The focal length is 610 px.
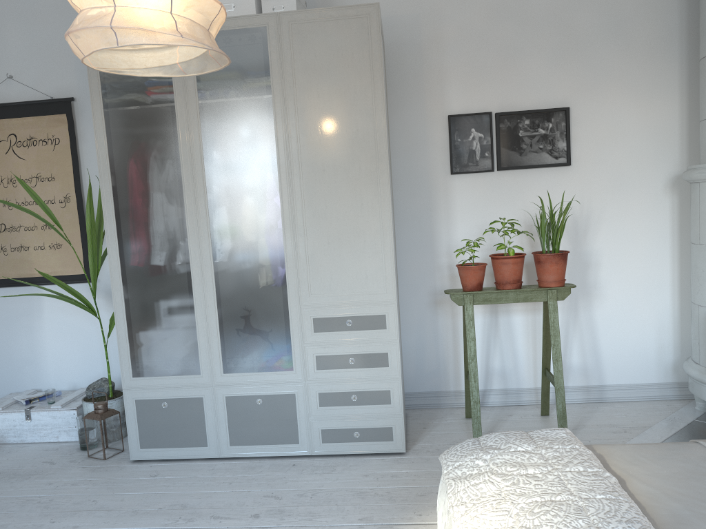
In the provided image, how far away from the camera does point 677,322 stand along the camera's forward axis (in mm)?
3597

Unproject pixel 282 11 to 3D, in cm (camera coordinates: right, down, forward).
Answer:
(-35, -131, 302)

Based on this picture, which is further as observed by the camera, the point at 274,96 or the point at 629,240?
the point at 629,240

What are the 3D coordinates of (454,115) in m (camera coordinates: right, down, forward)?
(0.59, -0.93, 3.54)

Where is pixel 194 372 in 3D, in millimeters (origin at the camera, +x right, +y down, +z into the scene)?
(-1496, 910, 5755)

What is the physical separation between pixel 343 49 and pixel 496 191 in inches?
50.6

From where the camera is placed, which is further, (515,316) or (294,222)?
(515,316)

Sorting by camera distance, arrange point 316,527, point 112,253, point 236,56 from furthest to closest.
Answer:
point 236,56, point 112,253, point 316,527

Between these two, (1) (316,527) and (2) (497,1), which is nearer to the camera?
(1) (316,527)

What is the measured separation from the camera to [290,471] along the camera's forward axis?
2952mm

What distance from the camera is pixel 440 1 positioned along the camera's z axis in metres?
3.50

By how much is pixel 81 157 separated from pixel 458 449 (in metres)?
3.12

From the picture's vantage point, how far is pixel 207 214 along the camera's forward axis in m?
3.00

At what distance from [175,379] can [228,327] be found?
2.47 metres

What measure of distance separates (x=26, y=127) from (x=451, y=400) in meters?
3.10

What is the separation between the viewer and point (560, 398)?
3.08 m

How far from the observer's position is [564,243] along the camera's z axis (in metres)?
3.60

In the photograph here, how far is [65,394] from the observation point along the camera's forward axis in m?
3.83

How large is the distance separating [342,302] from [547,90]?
1749 millimetres

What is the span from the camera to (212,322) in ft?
10.0

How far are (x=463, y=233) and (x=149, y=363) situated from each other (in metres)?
3.43

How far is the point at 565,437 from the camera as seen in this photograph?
1648 mm

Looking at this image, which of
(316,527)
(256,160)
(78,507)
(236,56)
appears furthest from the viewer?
(236,56)
